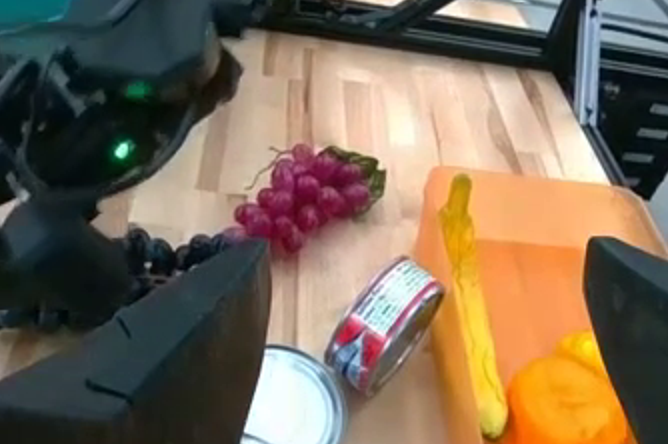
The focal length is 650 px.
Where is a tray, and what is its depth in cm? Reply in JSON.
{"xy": [539, 215], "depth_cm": 54.9}
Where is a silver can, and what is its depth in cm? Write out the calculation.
Position in the image: (383, 325)
Edge pixels: (344, 378), (424, 270)
Apparent span = √((424 − 344)² + (378 − 270)²) = 134 px
Actual span ≈ 8.0 cm
Depth = focal length × actual span ÷ apparent span = 650 × 8.0 ÷ 134 = 38.8 cm
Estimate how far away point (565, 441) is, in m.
0.368
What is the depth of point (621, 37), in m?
0.935
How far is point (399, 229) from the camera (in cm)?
55.1
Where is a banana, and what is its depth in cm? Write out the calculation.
Position in the image: (455, 215)
Edge pixels: (452, 180), (494, 438)
Apparent span = √((494 − 452)² + (438 − 180)²) = 261 px
Actual span ≈ 18.0 cm
Depth = focal length × actual span ÷ apparent span = 650 × 18.0 ÷ 261 = 44.8 cm
